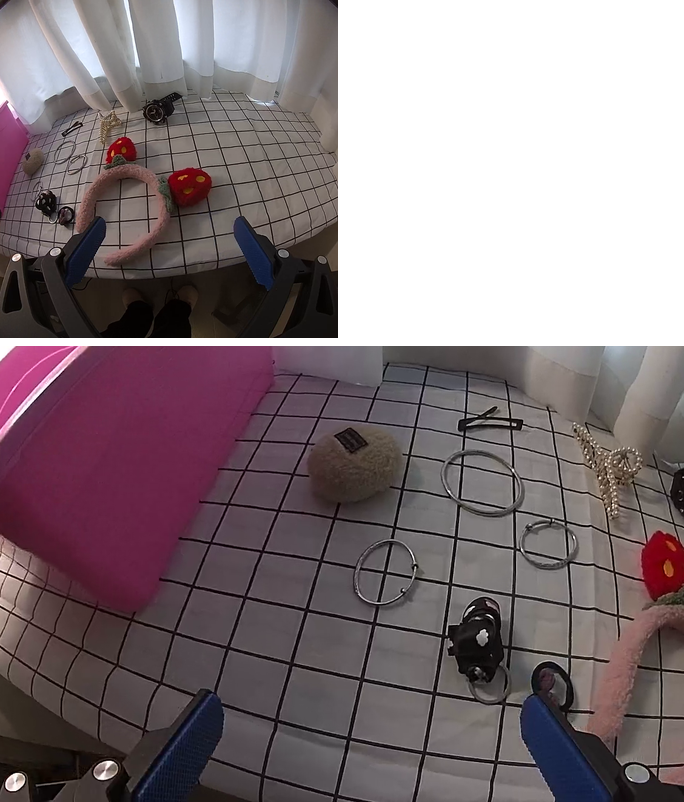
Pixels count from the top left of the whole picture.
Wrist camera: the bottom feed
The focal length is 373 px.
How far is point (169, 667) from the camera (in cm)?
23.4
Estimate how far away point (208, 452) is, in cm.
28.0
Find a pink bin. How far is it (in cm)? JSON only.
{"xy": [88, 425], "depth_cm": 13.7}
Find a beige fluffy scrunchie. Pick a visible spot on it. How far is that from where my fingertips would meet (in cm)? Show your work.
Where the fingertips would meet: at (372, 686), depth: about 13.1 cm
Beige fluffy scrunchie: at (355, 466), depth: about 26.0 cm
Ahead = object depth - fingertip depth = 26.0 - 13.1 = 12.9 cm
Right of the fingertips: about -1.2 cm
Down from the fingertips: about -12.4 cm
Distance = sqrt(ahead^2 + right^2 + down^2) = sqrt(12.9^2 + (-1.2)^2 + (-12.4)^2) = 17.9 cm
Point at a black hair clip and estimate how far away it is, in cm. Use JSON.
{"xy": [490, 420], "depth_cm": 33.4}
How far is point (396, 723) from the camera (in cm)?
22.0
